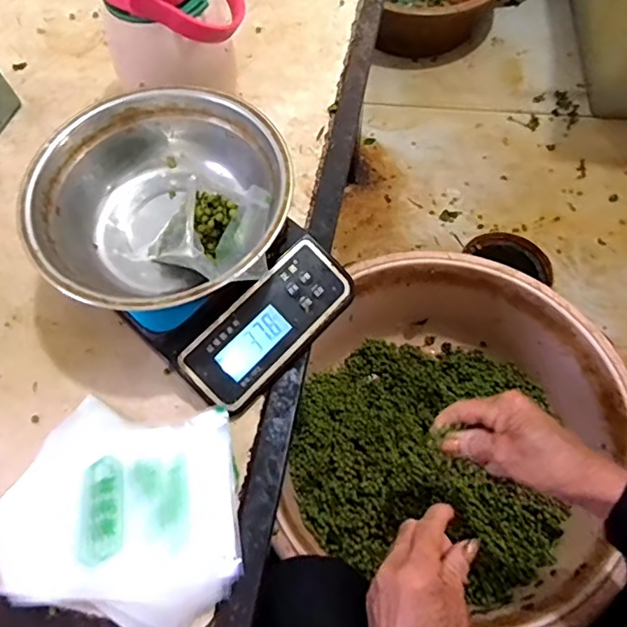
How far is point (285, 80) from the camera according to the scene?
57.0 cm

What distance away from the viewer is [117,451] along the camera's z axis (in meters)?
0.397

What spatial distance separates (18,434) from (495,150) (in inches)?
38.53

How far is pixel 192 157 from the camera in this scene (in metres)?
0.446

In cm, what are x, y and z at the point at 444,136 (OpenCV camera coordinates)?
(26.3, -35.7, 110.5)

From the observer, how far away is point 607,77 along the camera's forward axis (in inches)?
41.31

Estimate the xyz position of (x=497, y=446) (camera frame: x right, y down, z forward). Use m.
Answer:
(0.130, 0.094, 0.404)

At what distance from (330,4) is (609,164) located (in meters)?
0.734

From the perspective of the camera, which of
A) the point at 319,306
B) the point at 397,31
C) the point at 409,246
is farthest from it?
the point at 397,31

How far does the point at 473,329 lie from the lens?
68.9cm

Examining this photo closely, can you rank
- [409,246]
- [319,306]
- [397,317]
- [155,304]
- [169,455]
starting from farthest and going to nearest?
[409,246] → [397,317] → [319,306] → [169,455] → [155,304]

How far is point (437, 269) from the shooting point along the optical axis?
626 mm

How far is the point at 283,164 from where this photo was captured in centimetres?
39.4

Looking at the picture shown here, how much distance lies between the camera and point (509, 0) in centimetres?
124.9

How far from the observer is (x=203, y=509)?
1.247ft

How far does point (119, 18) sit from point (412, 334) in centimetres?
48.9

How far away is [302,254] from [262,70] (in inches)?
9.76

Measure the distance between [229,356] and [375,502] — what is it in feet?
0.843

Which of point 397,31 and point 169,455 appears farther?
point 397,31

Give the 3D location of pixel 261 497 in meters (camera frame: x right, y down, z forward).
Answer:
(-0.038, 0.132, 0.406)

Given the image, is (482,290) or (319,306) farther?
(482,290)

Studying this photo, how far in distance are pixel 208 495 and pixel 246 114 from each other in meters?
0.278

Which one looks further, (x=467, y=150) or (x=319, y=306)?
(x=467, y=150)
